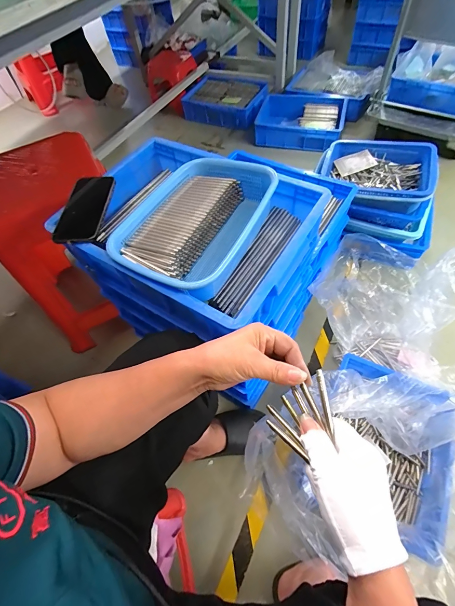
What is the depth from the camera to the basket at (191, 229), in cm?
50.2
